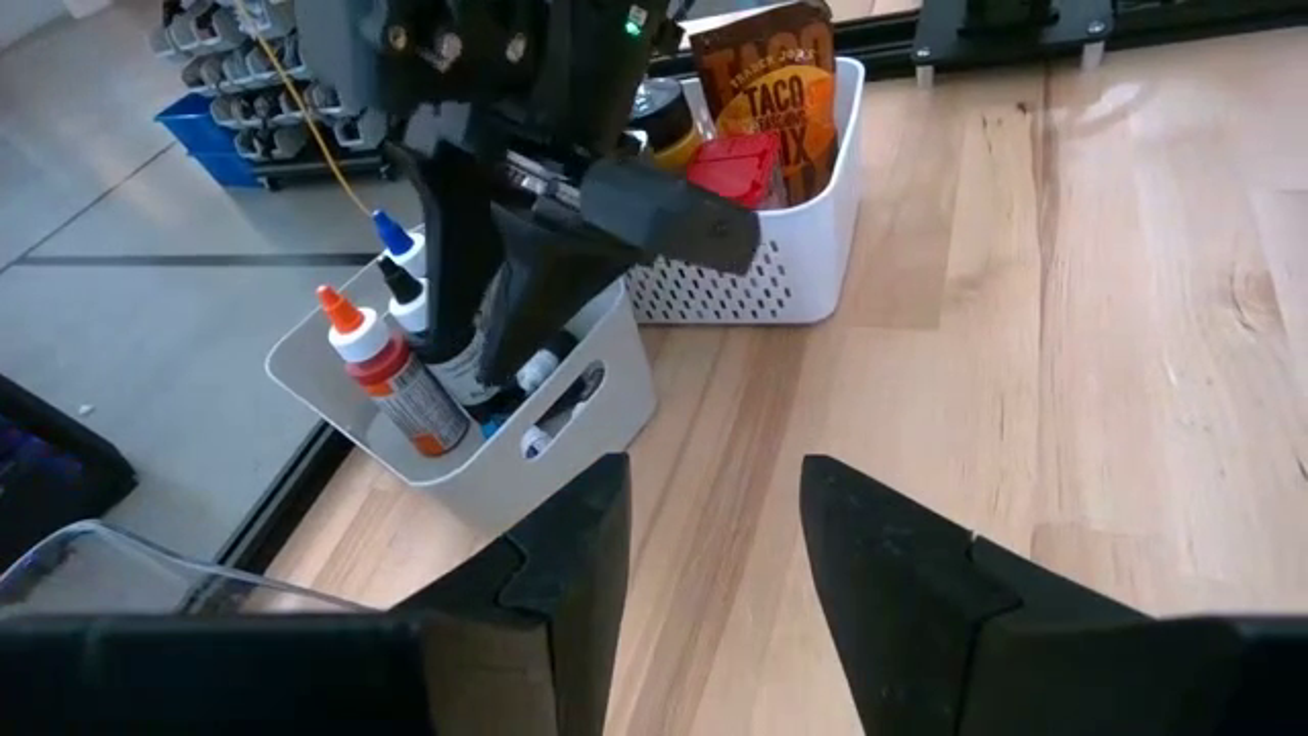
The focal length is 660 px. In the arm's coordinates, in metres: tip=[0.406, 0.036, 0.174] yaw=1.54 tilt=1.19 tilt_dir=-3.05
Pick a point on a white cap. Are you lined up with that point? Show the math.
White cap: at (356, 344)
Going straight down, the gripper lands: below the image
Error right in the image ~ -0.193 m
Error up in the image ~ 0.186 m
Image right, in the arm's axes = (cos(yaw), sin(yaw)) = (cos(1.54), sin(1.54)) = (0.031, 1.000)
Image up, in the arm's axes = (-sin(yaw), cos(yaw)) = (-1.000, 0.031)
Move = error right * image right + error up * image up = -0.193 * (0.031, 1.000) + 0.186 * (-1.000, 0.031) = (-0.192, -0.187) m
New position = tip + move = (0.406, 0.036) + (-0.192, -0.187) = (0.214, -0.151) m
Length of the move = sqrt((-0.192)**2 + (-0.187)**2) = 0.268 m
Lined up (within 0.02 m)? 0.268 >= 0.02, so no
